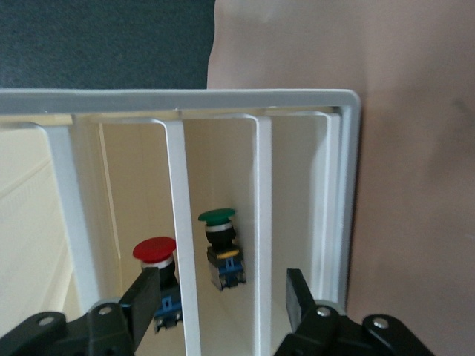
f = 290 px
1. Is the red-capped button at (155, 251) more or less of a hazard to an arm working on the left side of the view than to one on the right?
more
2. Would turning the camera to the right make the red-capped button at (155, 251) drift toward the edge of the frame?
yes
